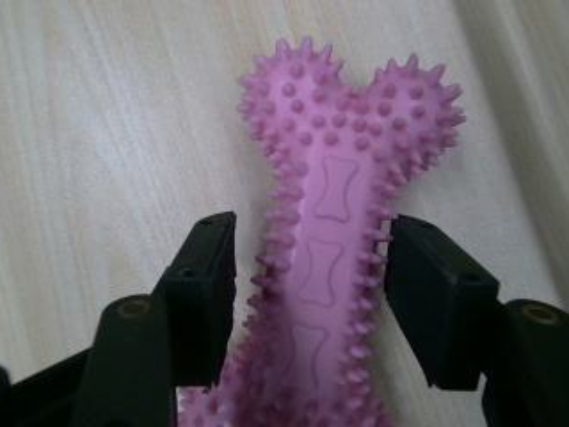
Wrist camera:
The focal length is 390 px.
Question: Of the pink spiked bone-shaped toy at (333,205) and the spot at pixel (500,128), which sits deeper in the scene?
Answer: spot at pixel (500,128)

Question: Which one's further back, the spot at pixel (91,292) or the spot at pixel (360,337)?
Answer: spot at pixel (91,292)

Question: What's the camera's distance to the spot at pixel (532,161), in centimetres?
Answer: 12.0

